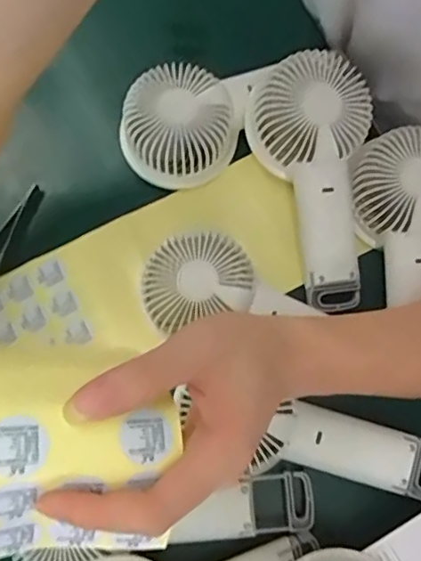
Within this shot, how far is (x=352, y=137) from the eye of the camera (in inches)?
15.30

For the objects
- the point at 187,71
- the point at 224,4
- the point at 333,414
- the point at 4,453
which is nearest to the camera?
the point at 4,453

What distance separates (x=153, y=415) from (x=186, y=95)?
0.845ft

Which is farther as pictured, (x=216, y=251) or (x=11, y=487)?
(x=216, y=251)

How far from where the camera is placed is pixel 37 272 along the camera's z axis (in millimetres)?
420

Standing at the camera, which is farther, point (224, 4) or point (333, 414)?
point (224, 4)

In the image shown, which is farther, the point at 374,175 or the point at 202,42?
the point at 202,42

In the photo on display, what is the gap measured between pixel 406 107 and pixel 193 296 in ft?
0.736

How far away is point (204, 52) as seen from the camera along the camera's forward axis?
1.570ft

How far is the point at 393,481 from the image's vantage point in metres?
0.352

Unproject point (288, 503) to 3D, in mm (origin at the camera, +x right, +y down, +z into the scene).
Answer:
(54, 154, 364)

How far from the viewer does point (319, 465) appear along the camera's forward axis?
35.5 cm

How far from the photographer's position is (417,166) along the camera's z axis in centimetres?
38.3

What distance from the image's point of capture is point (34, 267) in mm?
420

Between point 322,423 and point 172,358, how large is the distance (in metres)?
0.162

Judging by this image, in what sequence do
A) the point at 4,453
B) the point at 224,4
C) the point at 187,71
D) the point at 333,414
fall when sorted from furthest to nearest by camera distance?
the point at 224,4 → the point at 187,71 → the point at 333,414 → the point at 4,453

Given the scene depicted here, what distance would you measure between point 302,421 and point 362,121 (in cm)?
21.3

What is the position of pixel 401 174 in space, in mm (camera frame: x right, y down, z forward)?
(134, -74, 385)

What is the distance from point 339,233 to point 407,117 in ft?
0.408

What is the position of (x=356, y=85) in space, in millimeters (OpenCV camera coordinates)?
(101, -134, 384)

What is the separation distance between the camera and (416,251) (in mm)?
380

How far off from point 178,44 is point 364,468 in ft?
1.196

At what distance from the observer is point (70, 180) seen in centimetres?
46.7
